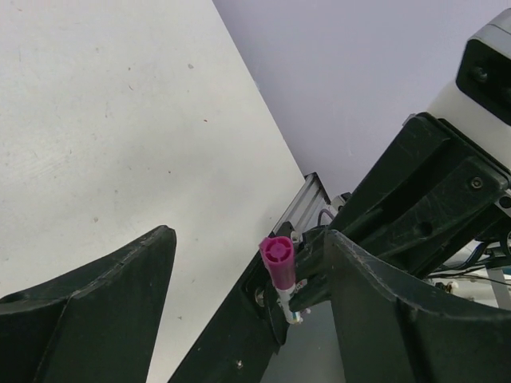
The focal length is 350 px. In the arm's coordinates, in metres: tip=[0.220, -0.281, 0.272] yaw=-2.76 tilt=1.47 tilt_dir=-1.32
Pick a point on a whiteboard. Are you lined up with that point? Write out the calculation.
Whiteboard: pixel (102, 136)
Spot straight below the gripper: (8, 307)
Gap right in the picture ~ 0.030 m
Gap up in the picture ~ 0.201 m
Picture right, in the arm's axes = (cos(yaw), sin(yaw)) = (cos(-2.76), sin(-2.76)) = (-0.928, -0.372)
Picture up, in the arm's axes = (-sin(yaw), cos(yaw)) = (0.372, -0.928)
Move = gap right * picture right + gap up * picture up = 0.030 * (-0.928, -0.372) + 0.201 * (0.372, -0.928) = (0.047, -0.198) m
Goal = tip + move = (0.220, -0.281) + (0.047, -0.198) = (0.267, -0.479) m
Distance to move = sqrt(0.047**2 + (-0.198)**2) = 0.204 m
Lined up (within 0.02 m)? 0.204 >= 0.02, so no
